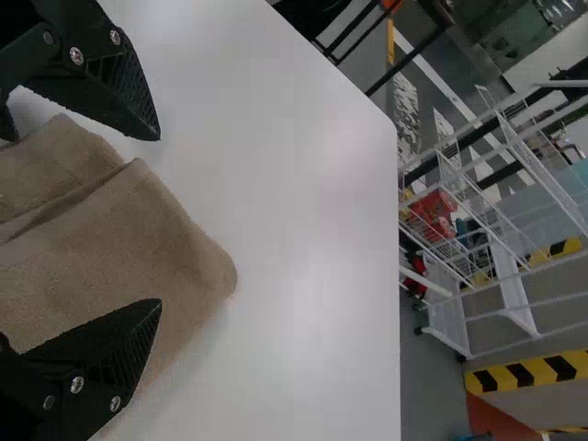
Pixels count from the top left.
(1) Tell me the distance between the camera and the point at 573,327. Tell me briefly.
Solution: About 1.68 m from the camera.
(2) Find the depth of the point at 236,395. Answer in a sentence.
Solution: It's roughly 0.34 m from the lens.
(3) By how much does the camera's distance to the point at 508,77 exceed its distance to the point at 539,190? Tell me briefly.
Solution: 6.55 m.
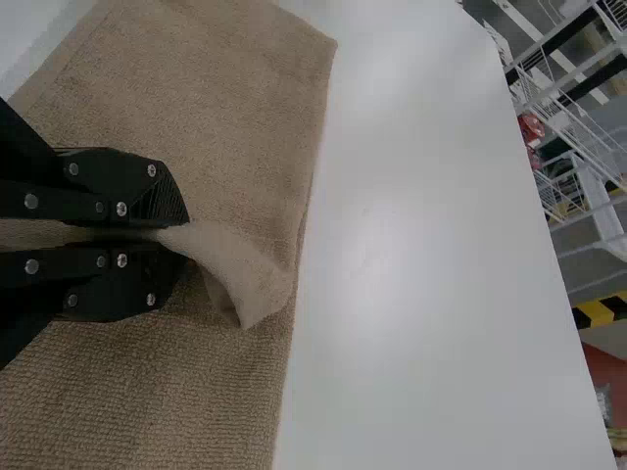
(4) Tell me the distance between the camera and the point at 569,422. Tell me briefly.
Solution: About 0.36 m from the camera.
(5) Find the depth of the point at 335,407. Answer in a sentence.
Solution: It's roughly 0.24 m from the lens.
(6) By how much does the camera's distance to the point at 398,409 exceed its distance to the point at 82,331? Tell me briefly.
Solution: 0.07 m.
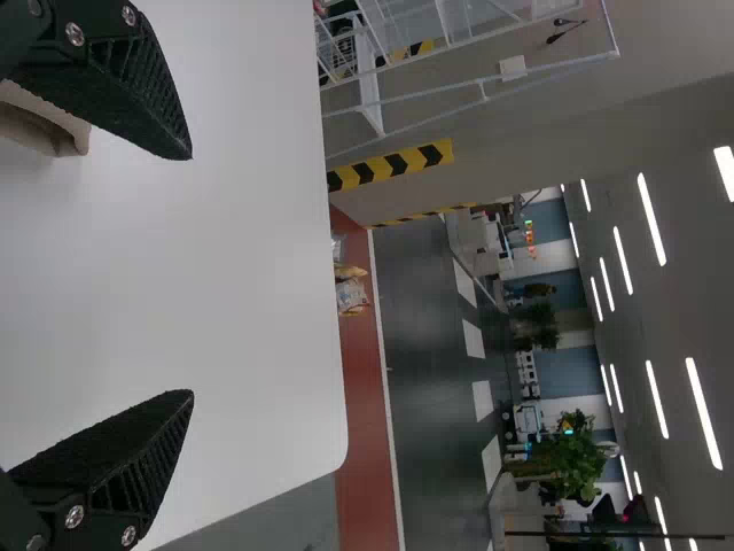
(7) Tell me the distance between the camera and the point at 387,163. Tell me briefly.
Solution: About 2.43 m from the camera.
(8) Find the depth of the point at 24,168. Answer in a sentence.
Solution: It's roughly 0.25 m from the lens.
(9) By how much does the camera's distance to the point at 548,215 exceed its distance to the point at 671,101? Tell me briefly.
Solution: 8.88 m.
